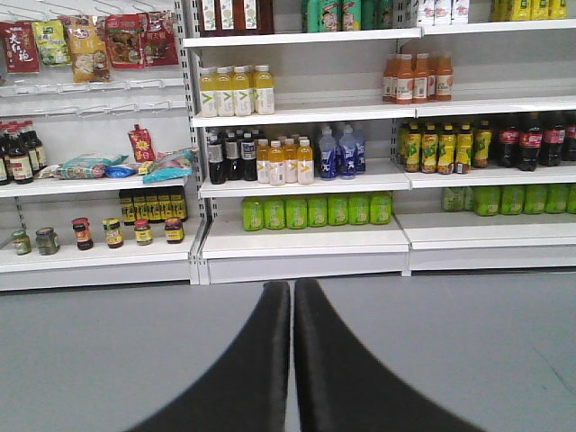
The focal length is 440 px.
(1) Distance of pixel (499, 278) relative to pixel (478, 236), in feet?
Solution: 0.6 feet
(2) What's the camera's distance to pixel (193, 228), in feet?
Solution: 7.0 feet
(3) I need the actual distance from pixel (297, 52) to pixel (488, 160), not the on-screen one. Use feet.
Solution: 3.2 feet
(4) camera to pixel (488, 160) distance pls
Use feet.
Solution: 6.6 feet
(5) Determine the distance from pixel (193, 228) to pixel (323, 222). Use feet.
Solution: 2.0 feet
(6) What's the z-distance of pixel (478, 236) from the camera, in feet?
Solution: 6.3 feet
